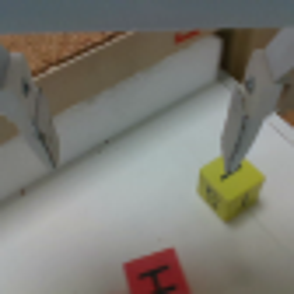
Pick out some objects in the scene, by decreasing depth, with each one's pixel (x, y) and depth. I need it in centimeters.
- yellow cube: [243, 187]; 26.2 cm
- red letter block: [152, 274]; 23.3 cm

